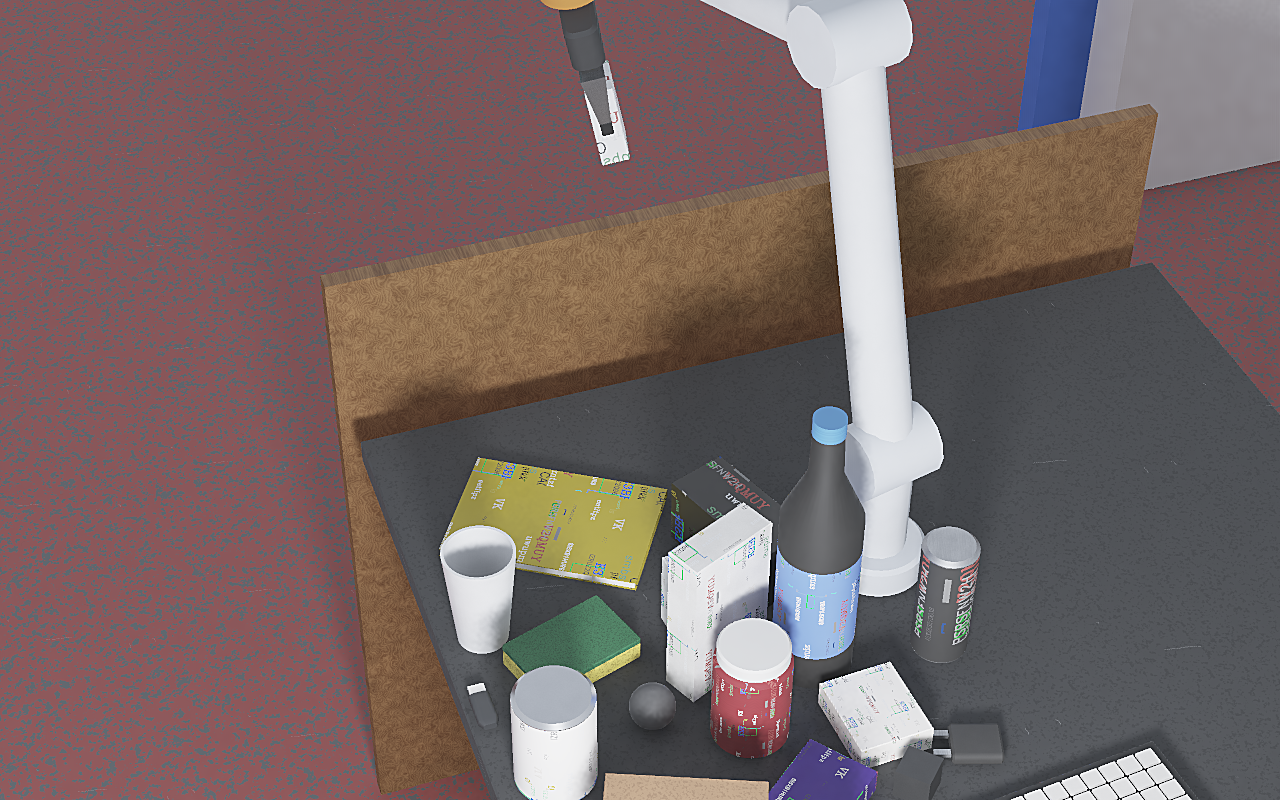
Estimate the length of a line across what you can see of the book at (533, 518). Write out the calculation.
True size: about 19.8 cm
Edges: (458, 505), (652, 539)
Size in the image = sqrt((652 - 458)^2 + (539 - 505)^2) = 197 px
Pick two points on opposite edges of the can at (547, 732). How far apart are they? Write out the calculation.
True size: about 7.2 cm
Edges: (512, 733), (596, 732)
Size in the image = sqrt((596 - 512)^2 + (733 - 732)^2) = 84 px
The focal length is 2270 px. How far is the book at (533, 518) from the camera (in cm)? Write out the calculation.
Distance from the camera = focal length * true size / size in the image = 2270 * 19.8 / 197 = 228.2 cm
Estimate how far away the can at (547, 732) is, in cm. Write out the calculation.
Distance from the camera = focal length * true size / size in the image = 2270 * 7.2 / 84 = 194.6 cm
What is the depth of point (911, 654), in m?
2.129
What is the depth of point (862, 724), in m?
2.029
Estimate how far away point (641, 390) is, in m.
2.408
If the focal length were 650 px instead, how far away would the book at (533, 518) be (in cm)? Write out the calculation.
Distance from the camera = focal length * true size / size in the image = 650 * 19.8 / 197 = 65.3 cm
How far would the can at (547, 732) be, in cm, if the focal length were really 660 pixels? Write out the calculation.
Distance from the camera = focal length * true size / size in the image = 660 * 7.2 / 84 = 56.6 cm
